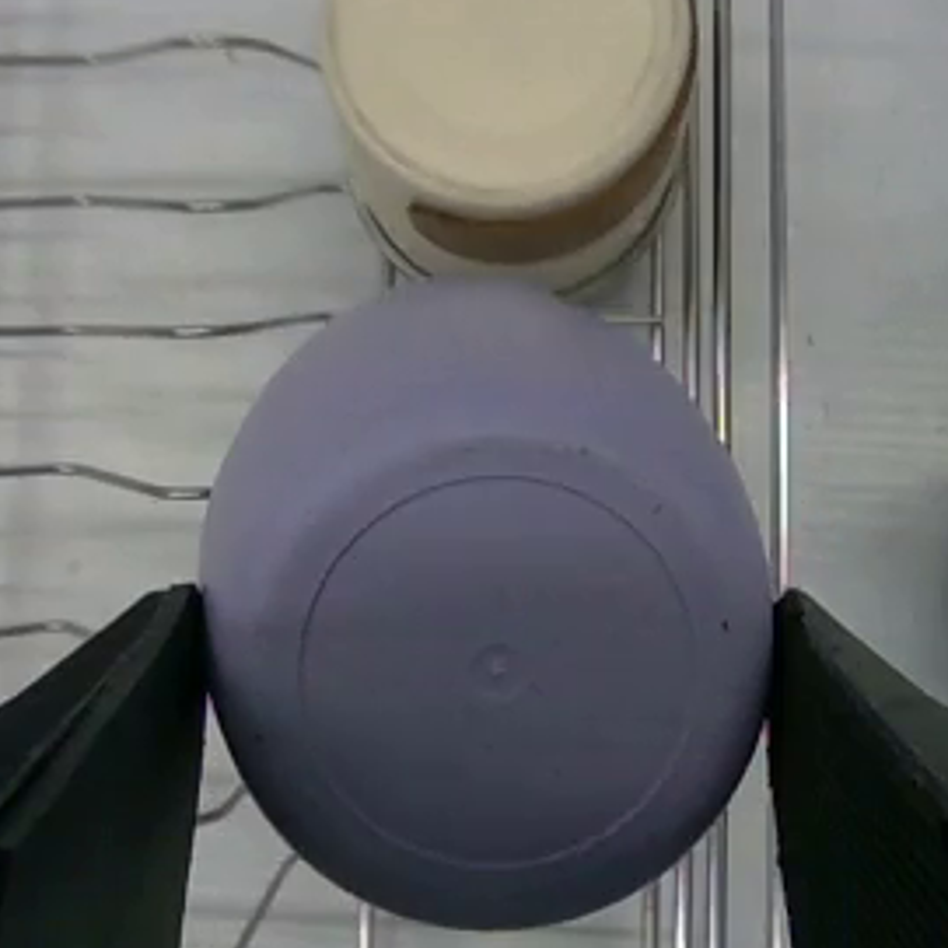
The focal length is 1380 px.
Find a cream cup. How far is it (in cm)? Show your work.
Position in the image: (512, 47)
Opposite edges: (320, 69), (694, 69)
Span in pixels = 694 - 320 = 374 px
True span ≈ 6.3 cm
Distance from the camera = focal length × true span / span in pixels = 1380 × 6.3 / 374 = 23.2 cm
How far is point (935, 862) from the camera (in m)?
0.09
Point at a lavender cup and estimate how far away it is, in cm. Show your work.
Position in the image: (480, 599)
Opposite edges: (204, 605), (771, 605)
Span in pixels = 771 - 204 = 567 px
True span ≈ 5.4 cm
Distance from the camera = focal length × true span / span in pixels = 1380 × 5.4 / 567 = 13.1 cm
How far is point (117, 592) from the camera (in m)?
0.34
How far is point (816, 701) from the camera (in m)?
0.13
